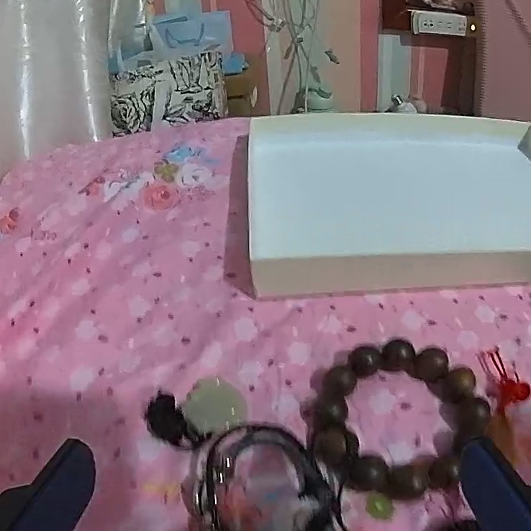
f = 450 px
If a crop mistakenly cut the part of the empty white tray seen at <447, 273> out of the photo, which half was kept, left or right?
Left.
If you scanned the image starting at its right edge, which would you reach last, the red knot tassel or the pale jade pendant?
The pale jade pendant.
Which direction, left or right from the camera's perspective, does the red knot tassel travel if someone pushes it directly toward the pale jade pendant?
Left.
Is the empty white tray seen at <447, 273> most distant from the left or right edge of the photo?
Left.
